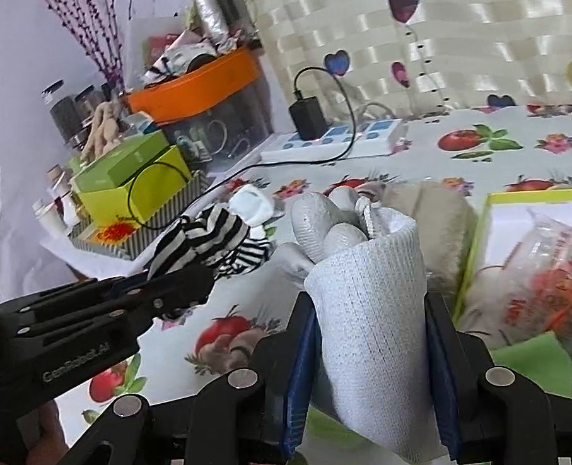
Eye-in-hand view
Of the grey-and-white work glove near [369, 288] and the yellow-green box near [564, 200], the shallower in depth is the grey-and-white work glove.
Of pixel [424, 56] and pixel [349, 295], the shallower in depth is pixel [349, 295].
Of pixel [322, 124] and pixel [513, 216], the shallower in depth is pixel [513, 216].
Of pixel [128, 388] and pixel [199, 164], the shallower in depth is pixel [128, 388].
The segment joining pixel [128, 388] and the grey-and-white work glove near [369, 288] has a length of 0.372 metres.
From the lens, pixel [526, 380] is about 0.066 metres away.
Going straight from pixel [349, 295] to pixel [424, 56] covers 0.559 metres.
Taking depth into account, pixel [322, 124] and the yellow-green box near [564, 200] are 0.432 metres apart.
